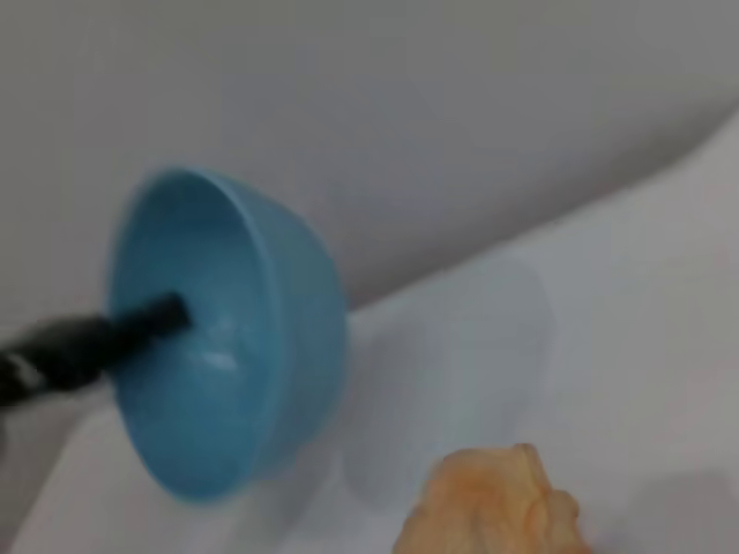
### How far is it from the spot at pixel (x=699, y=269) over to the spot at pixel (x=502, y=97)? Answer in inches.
5.7 in.

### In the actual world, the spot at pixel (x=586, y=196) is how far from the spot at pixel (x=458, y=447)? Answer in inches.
6.9 in.

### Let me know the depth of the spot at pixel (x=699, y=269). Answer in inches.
12.2 in.

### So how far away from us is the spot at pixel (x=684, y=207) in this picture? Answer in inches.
13.3 in.

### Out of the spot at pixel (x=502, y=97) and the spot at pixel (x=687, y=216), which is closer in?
The spot at pixel (x=687, y=216).

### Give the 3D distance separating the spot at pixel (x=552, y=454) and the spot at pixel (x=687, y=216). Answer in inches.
5.1 in.

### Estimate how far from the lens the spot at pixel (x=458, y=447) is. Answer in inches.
13.8 in.

